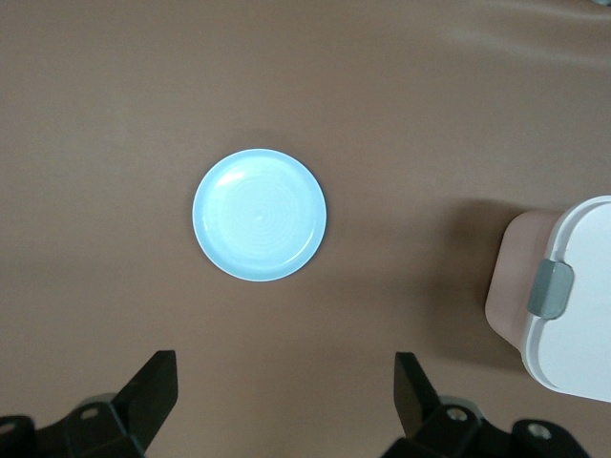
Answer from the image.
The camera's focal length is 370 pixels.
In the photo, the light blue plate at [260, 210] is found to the left of the gripper.
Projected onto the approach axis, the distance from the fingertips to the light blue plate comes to 37.3 centimetres.
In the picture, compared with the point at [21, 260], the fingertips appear lower.
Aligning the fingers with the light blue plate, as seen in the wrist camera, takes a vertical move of 6.2 centimetres up.
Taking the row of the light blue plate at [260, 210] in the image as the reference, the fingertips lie below it.
